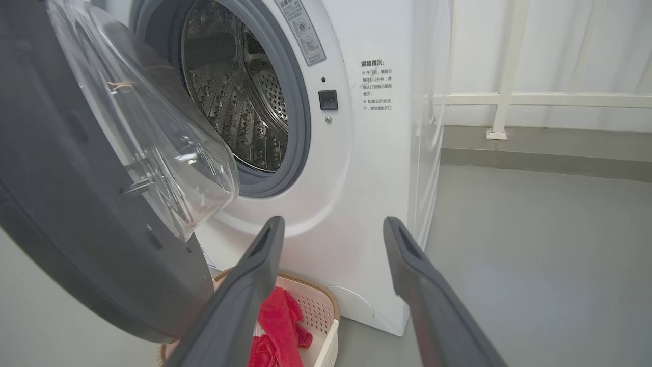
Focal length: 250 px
The camera's distance to the white railing @ (x=509, y=96) comes out to 83 cm.
The camera's distance to the basket @ (x=326, y=311) comes out to 42 cm.
The camera's distance to the point at (x=283, y=189) comes out to 40 cm.
